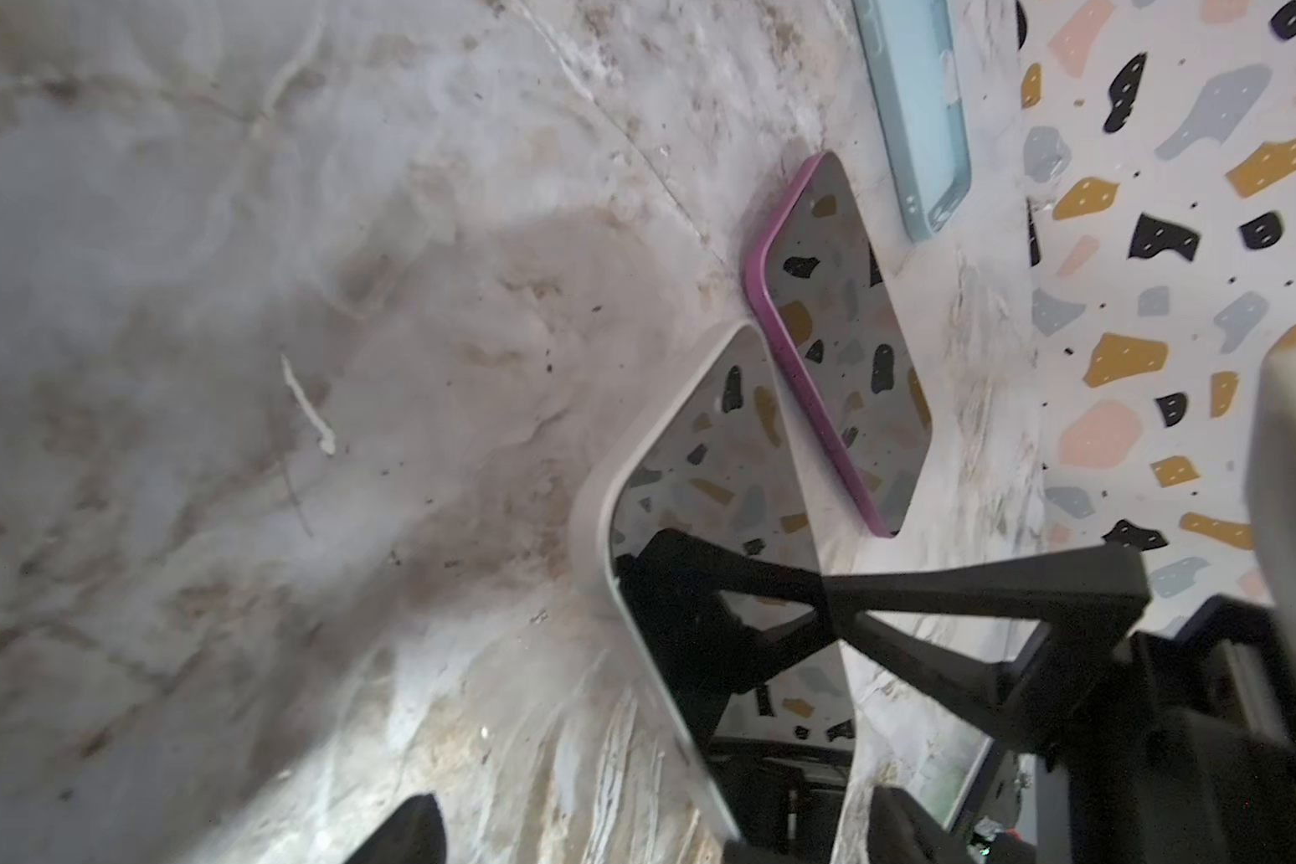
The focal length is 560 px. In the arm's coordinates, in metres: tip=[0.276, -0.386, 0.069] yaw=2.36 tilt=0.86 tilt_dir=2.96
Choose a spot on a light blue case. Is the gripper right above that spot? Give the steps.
Light blue case: at (902, 12)
Spot straight below the gripper: (490, 733)
Offset right in the image ≈ 0.184 m
Offset up in the image ≈ 0.246 m
Image right, in the arm's axes = (cos(yaw), sin(yaw)) = (cos(2.36), sin(2.36)) = (-0.710, 0.704)
Image up, in the arm's axes = (-sin(yaw), cos(yaw)) = (-0.704, -0.710)
Move = offset right × image right + offset up × image up = 0.184 × (-0.710, 0.704) + 0.246 × (-0.704, -0.710) = (-0.304, -0.045) m
New position = tip + move = (0.276, -0.386) + (-0.304, -0.045) = (-0.028, -0.431) m
Length of the move = √((-0.304)² + (-0.045)²) = 0.307 m
Lined up (within 0.02 m)? 0.307 ≥ 0.02, so no
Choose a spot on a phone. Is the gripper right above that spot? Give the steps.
Phone: at (814, 280)
Spot straight below the gripper: (490, 733)
Offset right in the image ≈ 0.118 m
Offset up in the image ≈ 0.124 m
Image right, in the arm's axes = (cos(yaw), sin(yaw)) = (cos(2.36), sin(2.36)) = (-0.710, 0.704)
Image up, in the arm's axes = (-sin(yaw), cos(yaw)) = (-0.704, -0.710)
Move = offset right × image right + offset up × image up = 0.118 × (-0.710, 0.704) + 0.124 × (-0.704, -0.710) = (-0.171, -0.005) m
New position = tip + move = (0.276, -0.386) + (-0.171, -0.005) = (0.105, -0.391) m
Length of the move = √((-0.171)² + (-0.005)²) = 0.171 m
Lined up (within 0.02 m)? 0.171 ≥ 0.02, so no
